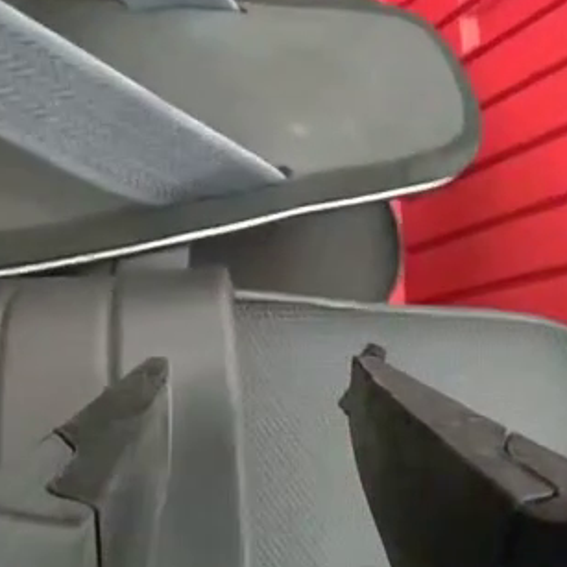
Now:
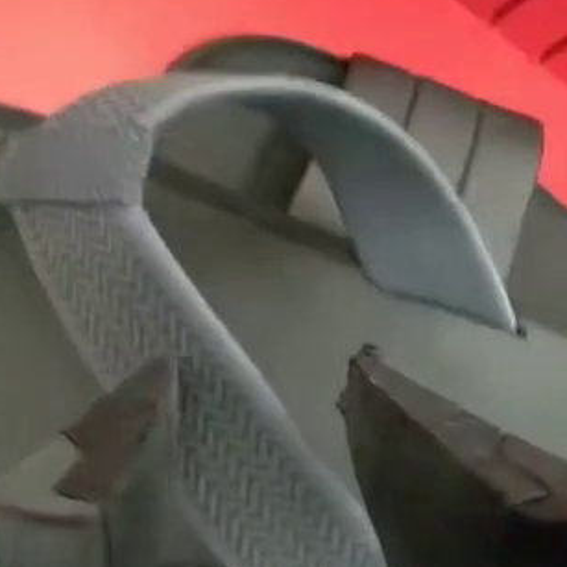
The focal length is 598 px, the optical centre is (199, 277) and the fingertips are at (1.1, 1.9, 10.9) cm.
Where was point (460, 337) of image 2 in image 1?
[204, 25]
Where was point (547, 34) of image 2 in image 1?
out of view
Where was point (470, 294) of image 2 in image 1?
out of view
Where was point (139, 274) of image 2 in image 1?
out of view
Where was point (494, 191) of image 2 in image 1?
out of view
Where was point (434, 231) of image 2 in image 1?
out of view
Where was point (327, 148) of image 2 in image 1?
out of view
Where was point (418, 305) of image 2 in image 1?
[165, 12]
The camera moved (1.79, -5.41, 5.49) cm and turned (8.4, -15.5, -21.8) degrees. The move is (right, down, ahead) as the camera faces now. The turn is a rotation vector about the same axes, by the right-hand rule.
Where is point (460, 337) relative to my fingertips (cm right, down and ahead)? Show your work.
Match in image 1: (204, 25)
Lens distortion: small
Corrected for the turn = (204, 25) rotated by (-8.4, 15.5, 21.8) degrees = (442, 160)
Parallax in y = 160 - 337 = -177 px
Pixels from centre = 160 - 277 = -117 px
Depth = (focal length · move down - pixels from centre · move ahead) / parallax = (598 · (-5.41) - (-117) · 5.49) / (-177) = (-3235.18 - (-642.33)) / (-177) = -2592.85 / (-177) = 14.6 cm
Right of the camera = (x - centre x) · depth / focal length = (460 - 199) · 14.6 / 598 = 6.4 cm
Down from the camera = (y - centre y) · depth / focal length = (337 - 277) · 14.6 / 598 = 1.5 cm
From the fingertips = (right, down, depth) - fingertips = (6.4, 1.5, 14.6) - (1.1, 1.9, 10.9) = (5.3, -0.4, 3.7) cm
Between the fingers? no
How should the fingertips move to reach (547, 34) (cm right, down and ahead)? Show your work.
Match in image 1: out of view, so can't triangulate
Depth by eye ≈ 27.1 cm
Right of the camera ≈ 16.0 cm
Down from the camera ≈ -11.2 cm
From the fingertips = (right, down, depth) - fingertips = (16.0, -11.2, 27.1) - (1.1, 1.9, 10.9) = (14.9, -13.1, 16.2) cm
Between the fingers? no
